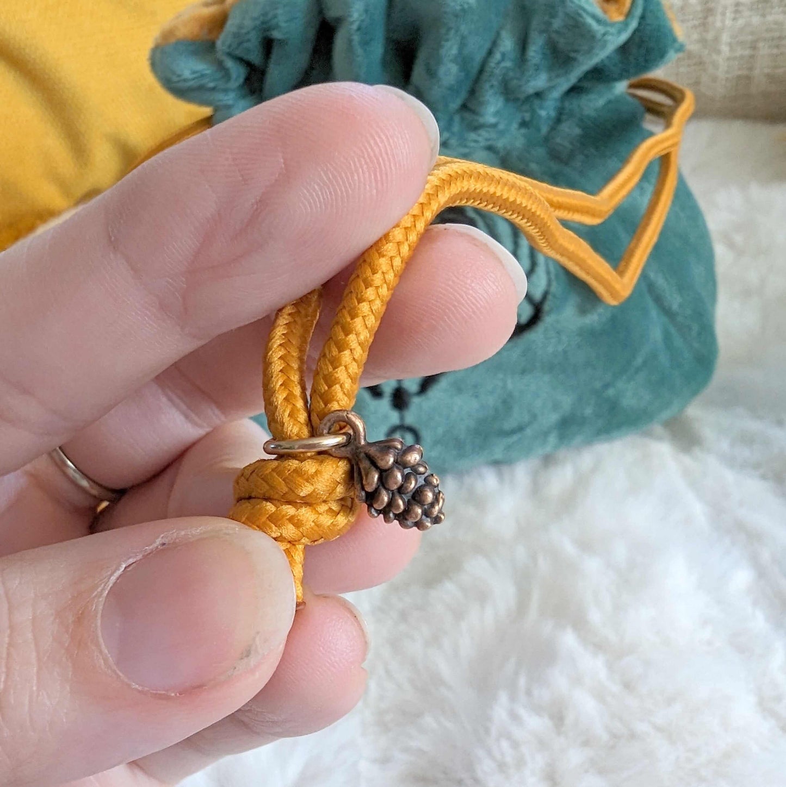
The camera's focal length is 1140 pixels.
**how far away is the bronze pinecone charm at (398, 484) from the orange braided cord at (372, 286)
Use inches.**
The distance is about 0.8 in.

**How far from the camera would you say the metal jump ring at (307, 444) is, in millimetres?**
Around 101 mm.

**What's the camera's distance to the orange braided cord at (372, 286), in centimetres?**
About 10.7 cm from the camera.

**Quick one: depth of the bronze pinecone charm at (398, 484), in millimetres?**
I'd estimate 97 mm.

